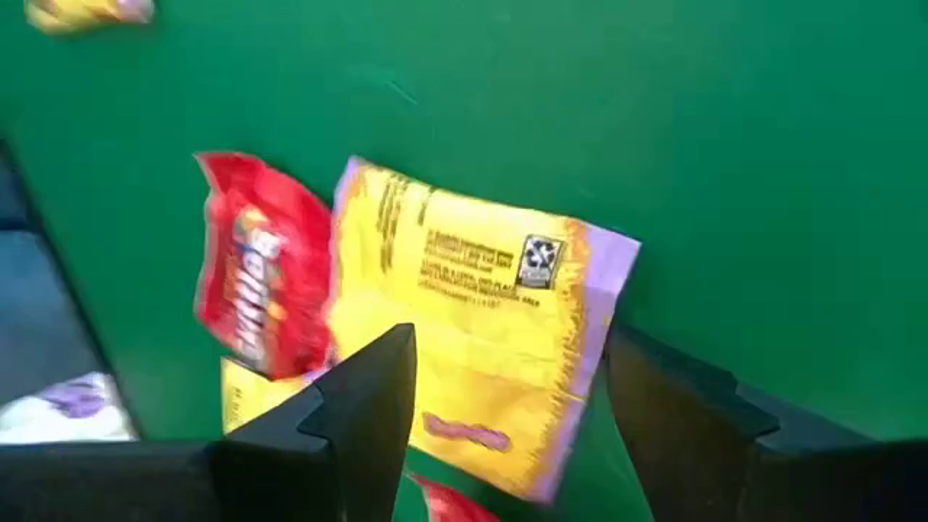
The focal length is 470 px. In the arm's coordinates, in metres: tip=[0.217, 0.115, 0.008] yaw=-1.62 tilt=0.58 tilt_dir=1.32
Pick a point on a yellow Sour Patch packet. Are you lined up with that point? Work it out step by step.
Yellow Sour Patch packet: at (500, 274)
Spot straight below the gripper: (522, 338)
Error right in the image ≈ -0.005 m
Error up in the image ≈ 0.015 m
Image right, in the arm's axes = (cos(yaw), sin(yaw)) = (cos(-1.62), sin(-1.62)) = (-0.049, -0.999)
Image up, in the arm's axes = (-sin(yaw), cos(yaw)) = (0.999, -0.049)
Move = error right × image right + error up × image up = -0.005 × (-0.049, -0.999) + 0.015 × (0.999, -0.049) = (0.015, 0.004) m
Target = tip + move = (0.217, 0.115) + (0.015, 0.004) = (0.232, 0.119) m
Length of the move = √(0.015² + 0.004²) = 0.016 m
Lined up (within 0.02 m)? 0.016 < 0.02, so yes
